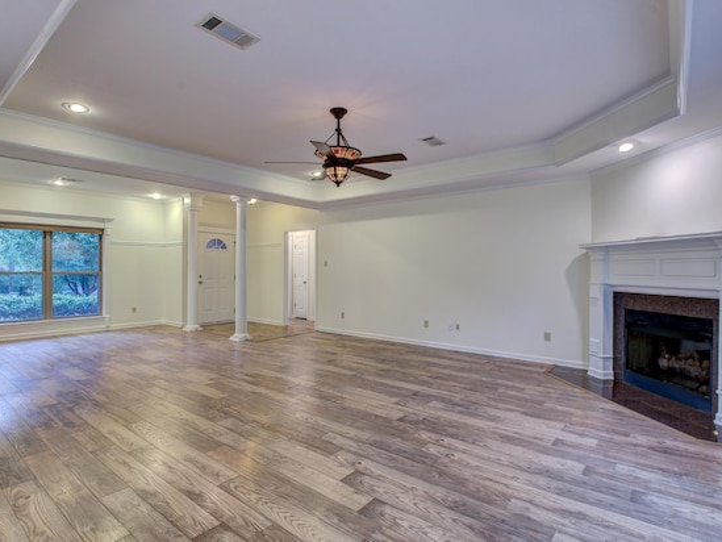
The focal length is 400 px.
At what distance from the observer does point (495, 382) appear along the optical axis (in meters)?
4.65

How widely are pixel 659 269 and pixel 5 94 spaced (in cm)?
591

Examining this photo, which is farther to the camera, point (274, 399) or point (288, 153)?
point (288, 153)

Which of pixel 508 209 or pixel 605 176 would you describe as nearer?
pixel 605 176

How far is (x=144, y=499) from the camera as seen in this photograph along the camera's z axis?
225cm

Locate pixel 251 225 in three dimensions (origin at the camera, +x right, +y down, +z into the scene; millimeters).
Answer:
(-2617, -1089, 9579)

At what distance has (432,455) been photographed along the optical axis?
2824mm

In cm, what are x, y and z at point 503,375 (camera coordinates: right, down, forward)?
(174, 128, 493)

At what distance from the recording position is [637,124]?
12.0ft

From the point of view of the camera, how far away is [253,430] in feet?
10.6

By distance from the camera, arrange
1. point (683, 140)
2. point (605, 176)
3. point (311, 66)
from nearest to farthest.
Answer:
point (311, 66)
point (683, 140)
point (605, 176)

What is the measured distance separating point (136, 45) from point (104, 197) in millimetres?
6568

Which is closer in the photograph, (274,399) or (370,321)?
(274,399)

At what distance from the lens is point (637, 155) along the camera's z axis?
4432 mm

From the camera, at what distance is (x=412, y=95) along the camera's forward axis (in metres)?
3.63

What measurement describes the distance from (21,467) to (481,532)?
9.48ft

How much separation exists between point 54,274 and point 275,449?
7.28 metres

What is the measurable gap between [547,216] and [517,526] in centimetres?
444

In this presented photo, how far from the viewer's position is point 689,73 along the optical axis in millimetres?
2584

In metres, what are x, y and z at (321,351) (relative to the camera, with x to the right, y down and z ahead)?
(-0.62, 1.28, 6.33)

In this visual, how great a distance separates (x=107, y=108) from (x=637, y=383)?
248 inches

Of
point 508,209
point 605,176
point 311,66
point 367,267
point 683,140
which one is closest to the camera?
point 311,66

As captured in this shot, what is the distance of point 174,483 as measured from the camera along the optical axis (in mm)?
2425
